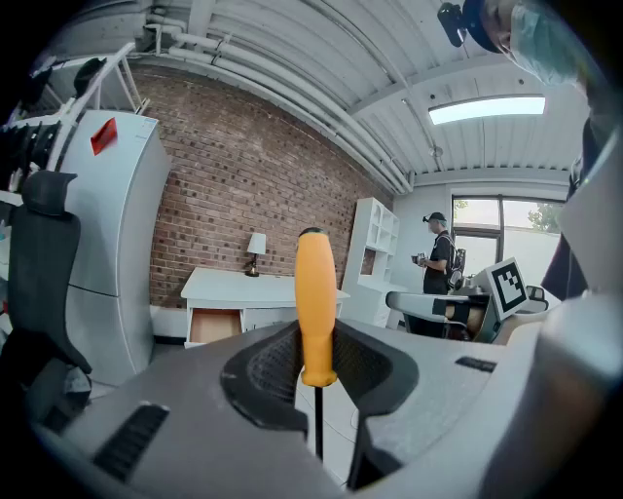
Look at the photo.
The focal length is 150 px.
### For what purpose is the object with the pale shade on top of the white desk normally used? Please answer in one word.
Lighting

### Relative to the screwdriver located at (316, 306), how far back does the open drawer located at (214, 325) sit? (in meters) A rough figure will do. Answer in JSON.
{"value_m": 0.7}

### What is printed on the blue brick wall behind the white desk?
The wall is reddish-brown, with no visible print.

### Estimate the camera's range to the spot at (188, 196). (in meters) A rough figure will do. Answer in JSON.
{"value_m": 1.0}

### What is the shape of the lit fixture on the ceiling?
A long rectangle

### what is distance of the spot at (431, 162) to the camera
(in meters) A rough figure will do. Answer in JSON.
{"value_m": 2.0}

